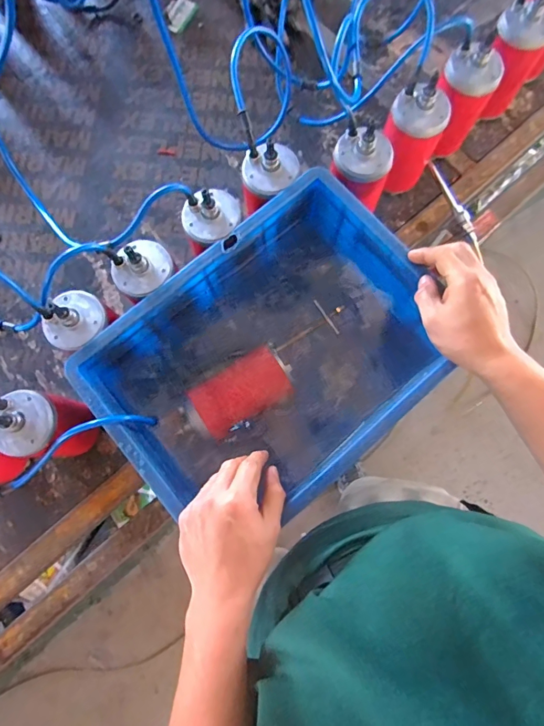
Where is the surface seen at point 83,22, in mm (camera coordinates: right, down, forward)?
(-334, -601, 736)

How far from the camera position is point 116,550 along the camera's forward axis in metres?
0.567

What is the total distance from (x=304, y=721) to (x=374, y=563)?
12.8cm

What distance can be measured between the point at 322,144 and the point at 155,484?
23.03 inches

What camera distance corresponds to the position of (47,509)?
57.5 centimetres

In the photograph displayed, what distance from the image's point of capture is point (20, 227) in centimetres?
65.9

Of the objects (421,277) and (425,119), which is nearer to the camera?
(421,277)

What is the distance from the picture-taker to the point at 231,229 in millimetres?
512

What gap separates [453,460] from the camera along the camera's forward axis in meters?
1.340

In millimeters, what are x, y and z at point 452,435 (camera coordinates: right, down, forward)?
(581, 234, 1340)

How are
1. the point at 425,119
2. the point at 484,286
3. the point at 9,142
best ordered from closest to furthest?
the point at 484,286
the point at 425,119
the point at 9,142

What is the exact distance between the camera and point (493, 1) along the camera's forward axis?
0.760 m

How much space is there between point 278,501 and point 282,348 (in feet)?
0.660

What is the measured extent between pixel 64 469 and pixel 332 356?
40.7 centimetres

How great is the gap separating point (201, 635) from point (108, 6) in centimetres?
97.1

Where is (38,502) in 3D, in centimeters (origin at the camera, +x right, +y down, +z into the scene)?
(-32.4, 19.4, 57.6)

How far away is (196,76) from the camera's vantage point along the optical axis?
2.346ft

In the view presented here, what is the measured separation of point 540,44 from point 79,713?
5.958 ft

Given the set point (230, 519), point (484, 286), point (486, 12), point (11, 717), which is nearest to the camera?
point (230, 519)

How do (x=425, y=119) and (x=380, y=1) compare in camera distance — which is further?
(x=380, y=1)

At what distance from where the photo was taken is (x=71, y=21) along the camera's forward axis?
28.97 inches

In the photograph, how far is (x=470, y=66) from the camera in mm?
541

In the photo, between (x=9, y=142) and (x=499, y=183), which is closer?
(x=9, y=142)
